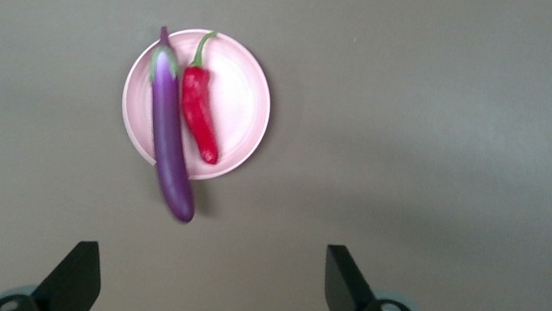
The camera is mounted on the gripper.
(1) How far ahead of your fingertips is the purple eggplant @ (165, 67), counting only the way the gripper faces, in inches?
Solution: About 13.1 in.
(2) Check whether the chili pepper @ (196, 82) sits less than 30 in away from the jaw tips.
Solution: Yes.
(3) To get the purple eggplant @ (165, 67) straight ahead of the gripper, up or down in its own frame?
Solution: Up.
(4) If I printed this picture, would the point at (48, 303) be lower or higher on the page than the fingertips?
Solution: Lower.
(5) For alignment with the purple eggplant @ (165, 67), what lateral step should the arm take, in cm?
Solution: Left by 8.1 cm.
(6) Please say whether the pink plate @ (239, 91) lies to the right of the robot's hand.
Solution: Yes.
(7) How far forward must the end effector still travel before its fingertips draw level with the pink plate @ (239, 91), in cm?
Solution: About 36.8 cm.
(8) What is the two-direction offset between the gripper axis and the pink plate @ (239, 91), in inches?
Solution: Right by 0.5 in, then up by 2.8 in.
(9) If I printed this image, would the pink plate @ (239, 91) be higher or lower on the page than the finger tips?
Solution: Higher.
